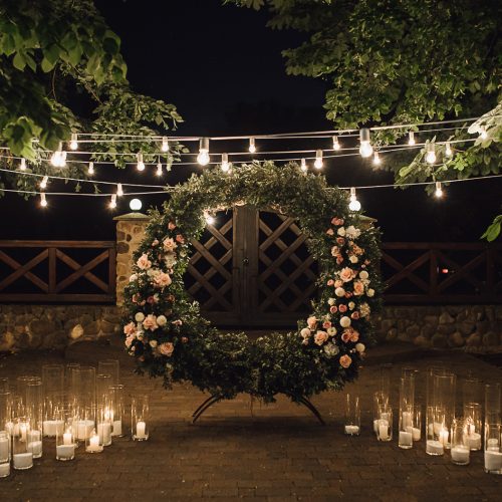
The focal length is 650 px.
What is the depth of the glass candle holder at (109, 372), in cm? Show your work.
Endpoints: (114, 359), (114, 384)
True size ≈ 23.1 cm
Size in pixels = 384 − 359 = 25 px
Depth = focal length × true size ÷ size in pixels = 650 × 23.1 ÷ 25 = 600.6 cm
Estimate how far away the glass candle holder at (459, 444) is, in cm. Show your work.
Endpoints: (460, 418), (460, 465)
True size ≈ 37.9 cm
Size in pixels = 465 − 418 = 47 px
Depth = focal length × true size ÷ size in pixels = 650 × 37.9 ÷ 47 = 524.1 cm
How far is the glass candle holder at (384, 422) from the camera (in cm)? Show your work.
Endpoints: (384, 402), (384, 441)
True size ≈ 35.0 cm
Size in pixels = 441 − 402 = 39 px
Depth = focal length × true size ÷ size in pixels = 650 × 35.0 ÷ 39 = 583.3 cm
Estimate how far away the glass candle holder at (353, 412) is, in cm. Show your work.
Endpoints: (351, 394), (351, 435)
True size ≈ 38.2 cm
Size in pixels = 435 − 394 = 41 px
Depth = focal length × true size ÷ size in pixels = 650 × 38.2 ÷ 41 = 605.6 cm
